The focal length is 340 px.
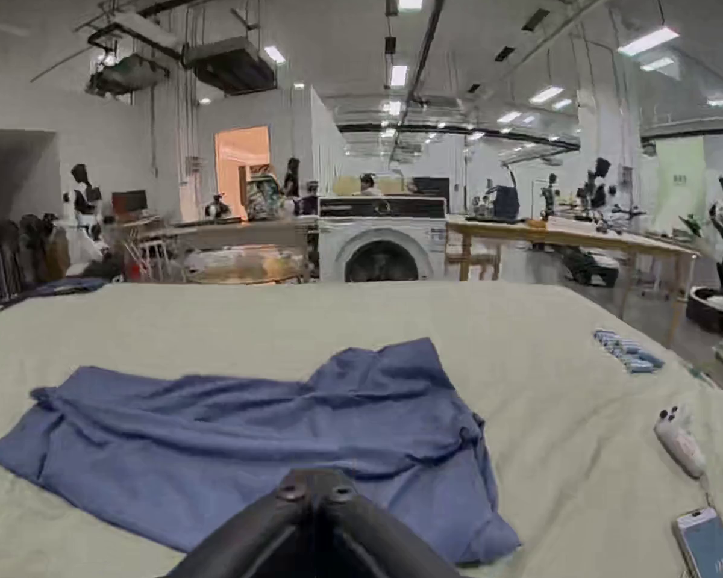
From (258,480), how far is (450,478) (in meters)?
0.197

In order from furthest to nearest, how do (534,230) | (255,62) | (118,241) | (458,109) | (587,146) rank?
(458,109)
(587,146)
(255,62)
(118,241)
(534,230)

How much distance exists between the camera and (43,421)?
31.9 centimetres

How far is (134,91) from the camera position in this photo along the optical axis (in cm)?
484.7

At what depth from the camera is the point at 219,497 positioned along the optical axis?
27.6 cm

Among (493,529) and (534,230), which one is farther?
(534,230)

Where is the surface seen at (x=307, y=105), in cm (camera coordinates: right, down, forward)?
(-91.4, -349.0, 587.5)

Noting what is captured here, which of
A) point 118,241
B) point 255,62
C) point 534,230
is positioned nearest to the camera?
point 534,230

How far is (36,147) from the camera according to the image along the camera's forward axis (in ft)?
10.956

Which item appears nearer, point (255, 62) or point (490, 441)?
point (490, 441)

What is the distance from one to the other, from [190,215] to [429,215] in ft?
18.954

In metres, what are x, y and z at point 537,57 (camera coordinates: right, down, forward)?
(4.202, -5.360, 6.188)

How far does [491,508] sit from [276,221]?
161.0 centimetres

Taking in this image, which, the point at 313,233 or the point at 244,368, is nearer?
the point at 244,368

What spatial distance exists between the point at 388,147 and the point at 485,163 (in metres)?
2.393

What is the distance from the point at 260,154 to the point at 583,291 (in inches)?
231.03

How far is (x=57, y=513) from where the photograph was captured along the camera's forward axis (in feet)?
0.654

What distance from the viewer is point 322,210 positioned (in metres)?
1.553

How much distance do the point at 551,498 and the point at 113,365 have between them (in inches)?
27.80

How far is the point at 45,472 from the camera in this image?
9.41 inches

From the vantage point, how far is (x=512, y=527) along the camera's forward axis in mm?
249

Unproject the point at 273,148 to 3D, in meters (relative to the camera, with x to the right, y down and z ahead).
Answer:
(-1.610, -2.723, 6.082)

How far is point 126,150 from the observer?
4823mm
